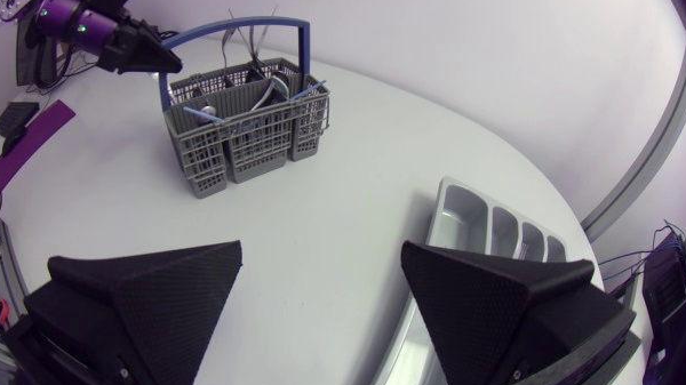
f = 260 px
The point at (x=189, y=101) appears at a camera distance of 30.0 centimeters.
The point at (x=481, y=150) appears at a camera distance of 55.5 centimeters.
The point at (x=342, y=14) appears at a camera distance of 58.5 centimeters.
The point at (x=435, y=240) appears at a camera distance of 29.9 centimeters.
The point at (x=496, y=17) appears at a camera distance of 44.5 centimeters.
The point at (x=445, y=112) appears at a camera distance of 63.3 centimeters.
